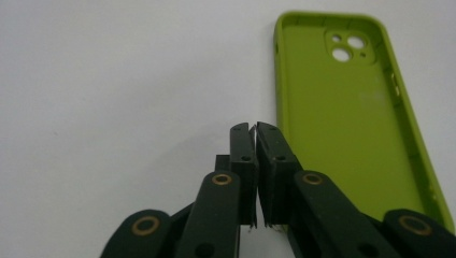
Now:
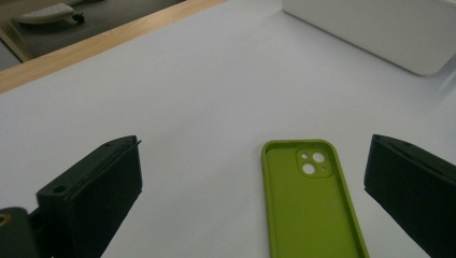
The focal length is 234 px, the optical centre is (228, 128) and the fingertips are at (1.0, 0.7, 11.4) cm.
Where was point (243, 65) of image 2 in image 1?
out of view
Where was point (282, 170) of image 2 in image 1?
[302, 52]
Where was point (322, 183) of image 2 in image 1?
[359, 71]
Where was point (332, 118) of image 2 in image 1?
out of view
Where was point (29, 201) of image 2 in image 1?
out of view
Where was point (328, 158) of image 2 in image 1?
[370, 43]
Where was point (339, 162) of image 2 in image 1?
[390, 45]
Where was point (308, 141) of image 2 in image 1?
[344, 16]
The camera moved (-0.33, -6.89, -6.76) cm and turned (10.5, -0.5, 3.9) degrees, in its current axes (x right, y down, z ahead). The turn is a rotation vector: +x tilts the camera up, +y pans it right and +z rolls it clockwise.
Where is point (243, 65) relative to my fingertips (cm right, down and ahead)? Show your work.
Match in image 1: out of view, so can't triangulate
Depth by eye ~ 33.9 cm
Right of the camera ~ 2.2 cm
Down from the camera ~ -9.3 cm
Offset = (right, down, depth) - fingertips = (2.2, -9.3, 33.9) - (1.0, 0.7, 11.4) = (1.2, -10.0, 22.5) cm
Would closing now pinch that exact spot? no
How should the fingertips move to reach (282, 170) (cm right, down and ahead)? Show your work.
Match in image 1: (302, 52)
Lens distortion: small
Without the rotation = (302, 52) rotated by (-10.5, 0.5, -3.9) degrees = (297, 92)
Disparity in y = 92 - 170 = -78 px
Pixels from centre = 92 - 128 = -36 px
Depth = (focal length * move down - pixels from centre * move ahead) / disparity = (234 * (-6.89) - (-36) * (-6.76)) / (-78) = (-1612.26 - 243.36) / (-78) = -1855.62 / (-78) = 23.8 cm
Right of the camera = (x - centre x) * depth / focal length = (282 - 228) * 23.8 / 234 = 5.5 cm
Down from the camera = (y - centre y) * depth / focal length = (170 - 128) * 23.8 / 234 = 4.3 cm
Offset = (right, down, depth) - fingertips = (5.5, 4.3, 23.8) - (1.0, 0.7, 11.4) = (4.5, 3.6, 12.4) cm
Would closing now pinch that exact spot? no
